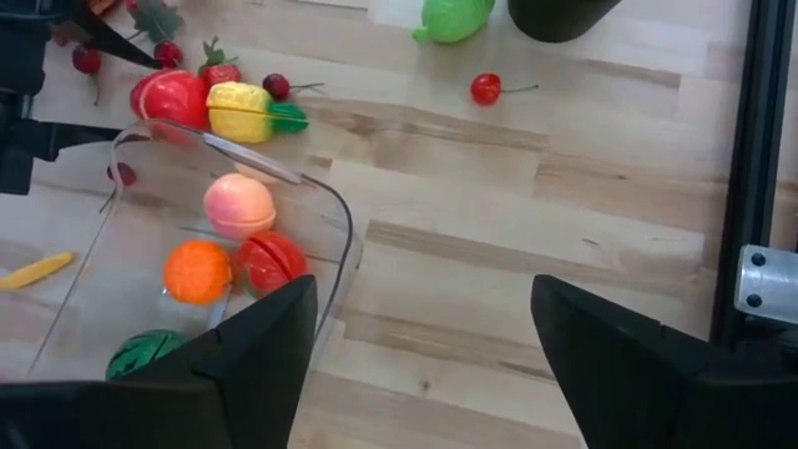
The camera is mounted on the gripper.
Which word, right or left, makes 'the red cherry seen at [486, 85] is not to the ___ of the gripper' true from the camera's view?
Left

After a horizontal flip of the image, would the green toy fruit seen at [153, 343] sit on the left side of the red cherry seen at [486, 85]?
No

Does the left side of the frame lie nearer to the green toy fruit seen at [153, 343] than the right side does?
Yes

